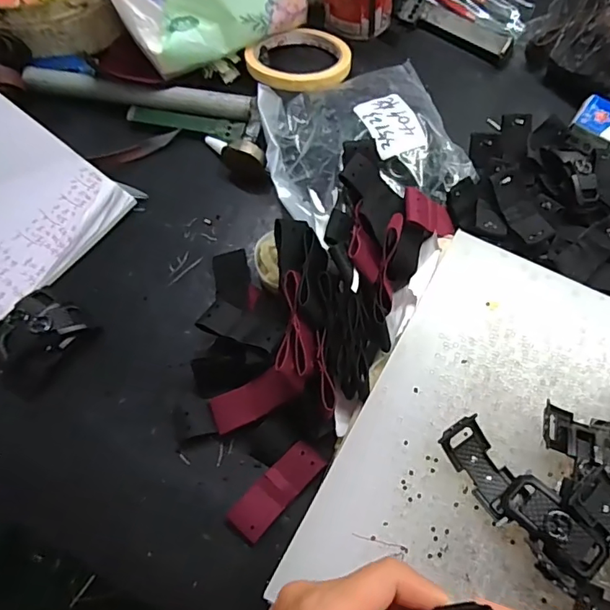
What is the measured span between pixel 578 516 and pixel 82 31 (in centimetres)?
54.4

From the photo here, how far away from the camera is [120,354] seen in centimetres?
38.0

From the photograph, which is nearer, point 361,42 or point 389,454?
point 389,454

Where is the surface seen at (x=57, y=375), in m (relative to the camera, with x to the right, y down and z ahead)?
(-0.170, 0.050, 0.371)

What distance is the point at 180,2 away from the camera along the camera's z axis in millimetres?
432

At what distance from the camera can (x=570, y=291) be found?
31.5 centimetres

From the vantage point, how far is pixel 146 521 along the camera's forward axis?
0.333 metres

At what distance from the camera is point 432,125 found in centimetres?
38.9

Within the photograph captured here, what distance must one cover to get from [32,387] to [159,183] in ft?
0.612

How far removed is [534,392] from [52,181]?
1.287 feet

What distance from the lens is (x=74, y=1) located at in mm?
461

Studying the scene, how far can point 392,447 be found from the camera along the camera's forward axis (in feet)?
0.945

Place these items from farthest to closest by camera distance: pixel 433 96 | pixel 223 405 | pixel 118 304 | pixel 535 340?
pixel 433 96 > pixel 118 304 > pixel 223 405 > pixel 535 340

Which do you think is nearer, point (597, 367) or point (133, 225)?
point (597, 367)

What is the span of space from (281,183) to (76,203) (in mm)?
164

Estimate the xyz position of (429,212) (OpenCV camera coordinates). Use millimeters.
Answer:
(94, -68, 365)

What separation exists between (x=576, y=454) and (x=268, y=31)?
1.383 feet

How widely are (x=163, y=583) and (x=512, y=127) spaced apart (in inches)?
16.63

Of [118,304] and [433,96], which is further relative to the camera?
[433,96]

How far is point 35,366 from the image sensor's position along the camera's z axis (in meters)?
0.363

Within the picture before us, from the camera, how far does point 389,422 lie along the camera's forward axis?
0.965 ft

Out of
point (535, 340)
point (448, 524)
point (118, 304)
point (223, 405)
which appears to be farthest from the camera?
point (118, 304)

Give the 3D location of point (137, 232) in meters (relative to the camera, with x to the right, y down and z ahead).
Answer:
(-0.132, -0.057, 0.422)
